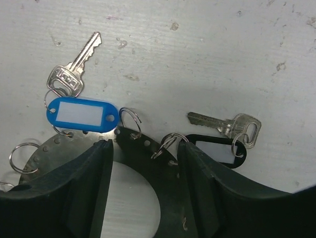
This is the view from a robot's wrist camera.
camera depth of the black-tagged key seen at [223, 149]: 17.0cm.
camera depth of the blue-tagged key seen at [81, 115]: 15.9cm.
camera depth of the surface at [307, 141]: 16.9cm.
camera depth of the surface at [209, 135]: 16.8cm.
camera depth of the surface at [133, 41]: 15.6cm.
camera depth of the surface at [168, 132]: 16.8cm.
